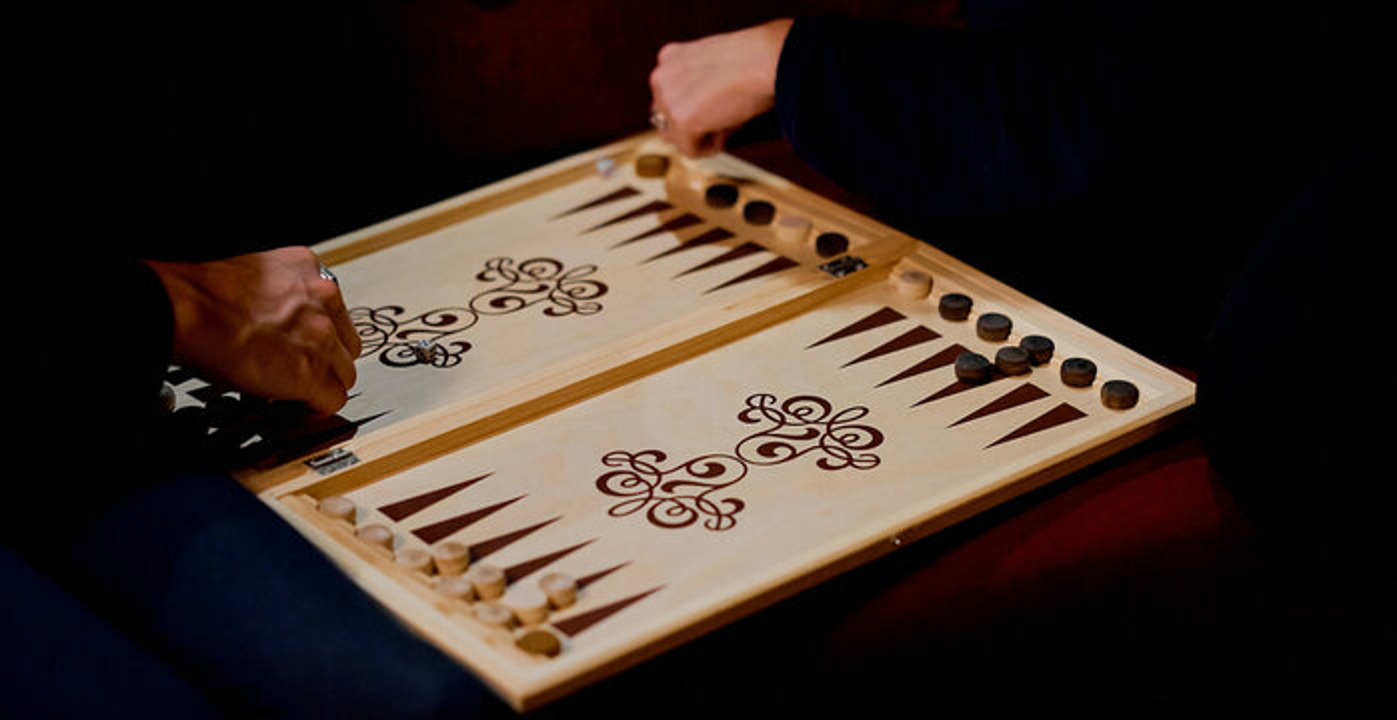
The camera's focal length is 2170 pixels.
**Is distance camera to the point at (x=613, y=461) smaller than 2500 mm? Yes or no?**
yes

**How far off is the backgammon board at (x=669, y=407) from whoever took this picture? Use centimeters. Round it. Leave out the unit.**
108

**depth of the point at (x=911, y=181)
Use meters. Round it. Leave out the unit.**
1.17

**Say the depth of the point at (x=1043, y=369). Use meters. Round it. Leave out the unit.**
1.10

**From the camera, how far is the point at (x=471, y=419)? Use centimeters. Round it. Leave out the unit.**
107

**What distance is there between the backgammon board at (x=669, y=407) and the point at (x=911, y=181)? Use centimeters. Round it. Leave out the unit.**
20

